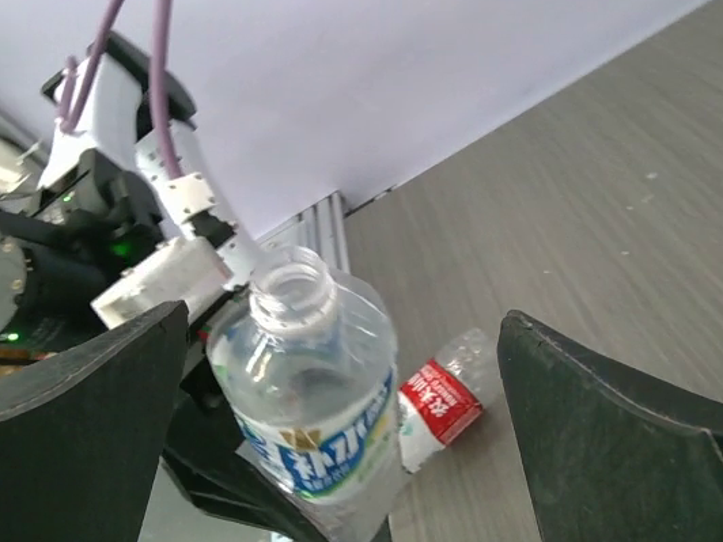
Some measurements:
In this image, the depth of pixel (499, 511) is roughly 422 mm.
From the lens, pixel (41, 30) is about 641 mm away.
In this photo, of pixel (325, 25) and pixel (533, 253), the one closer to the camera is pixel (533, 253).
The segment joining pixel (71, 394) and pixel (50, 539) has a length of 22 mm.
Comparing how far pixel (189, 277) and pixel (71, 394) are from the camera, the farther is pixel (189, 277).
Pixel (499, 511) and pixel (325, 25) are 586 mm apart.
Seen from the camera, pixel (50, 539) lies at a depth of 84 mm.
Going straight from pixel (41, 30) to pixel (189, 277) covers 615 mm.
